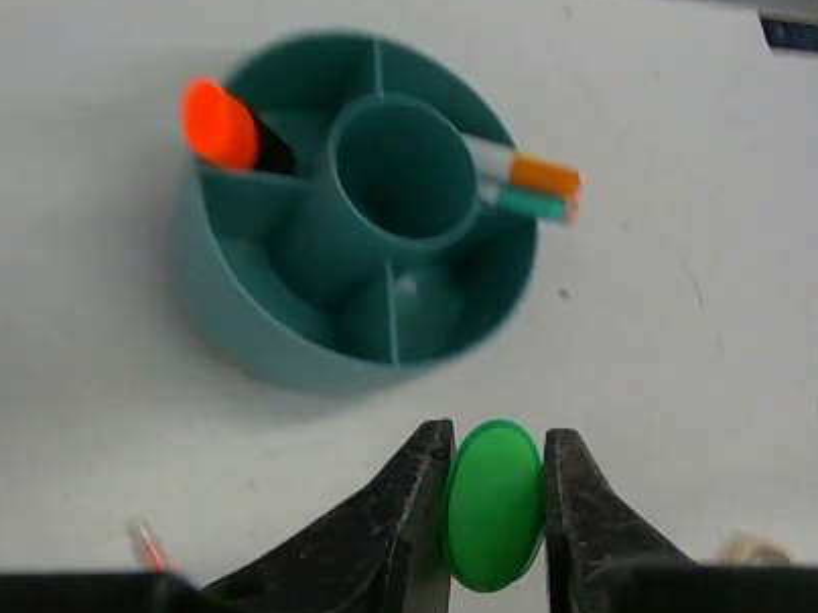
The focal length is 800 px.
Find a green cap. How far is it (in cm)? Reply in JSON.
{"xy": [494, 488], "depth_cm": 13.0}
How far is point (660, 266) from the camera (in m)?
0.53
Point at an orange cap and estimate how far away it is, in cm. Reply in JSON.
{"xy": [218, 124], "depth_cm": 27.6}
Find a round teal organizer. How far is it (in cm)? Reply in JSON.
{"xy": [354, 270], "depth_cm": 33.0}
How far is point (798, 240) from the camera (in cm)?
61.5
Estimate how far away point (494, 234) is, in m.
0.38
